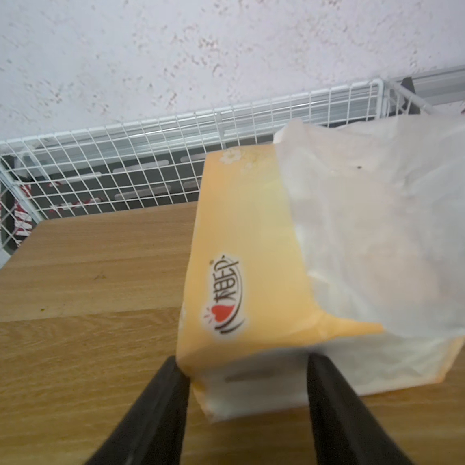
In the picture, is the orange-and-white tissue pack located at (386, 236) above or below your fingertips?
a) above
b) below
a)
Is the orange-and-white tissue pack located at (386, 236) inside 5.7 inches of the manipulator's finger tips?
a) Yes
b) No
a)
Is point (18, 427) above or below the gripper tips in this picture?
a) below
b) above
a)
